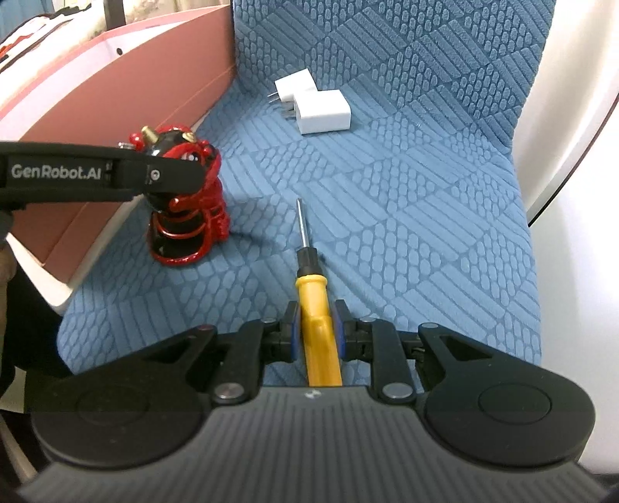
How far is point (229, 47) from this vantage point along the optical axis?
293mm

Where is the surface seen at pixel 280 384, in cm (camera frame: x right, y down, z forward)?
(-2.2, 8.5, 15.3)

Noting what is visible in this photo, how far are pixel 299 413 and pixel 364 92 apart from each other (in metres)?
0.331

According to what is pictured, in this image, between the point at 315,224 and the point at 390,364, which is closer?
the point at 390,364

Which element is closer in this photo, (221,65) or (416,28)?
(416,28)

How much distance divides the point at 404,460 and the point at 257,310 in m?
0.152

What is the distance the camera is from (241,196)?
235 mm

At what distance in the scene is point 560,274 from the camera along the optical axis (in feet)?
0.867

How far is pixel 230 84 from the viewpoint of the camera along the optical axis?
32.6cm

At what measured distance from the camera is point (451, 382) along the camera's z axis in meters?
0.055

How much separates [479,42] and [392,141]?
153 mm

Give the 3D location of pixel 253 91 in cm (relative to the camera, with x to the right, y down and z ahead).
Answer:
(-8.0, -18.7, 32.3)

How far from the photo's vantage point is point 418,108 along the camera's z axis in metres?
0.293

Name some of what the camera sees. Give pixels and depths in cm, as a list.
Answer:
- blue cushion (406,217): 22.4 cm
- yellow-handled screwdriver (313,294): 13.9 cm

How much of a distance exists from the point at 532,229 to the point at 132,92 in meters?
0.543

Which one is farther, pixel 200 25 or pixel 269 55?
pixel 269 55

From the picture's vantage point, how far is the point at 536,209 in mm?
350

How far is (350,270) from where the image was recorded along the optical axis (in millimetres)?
196
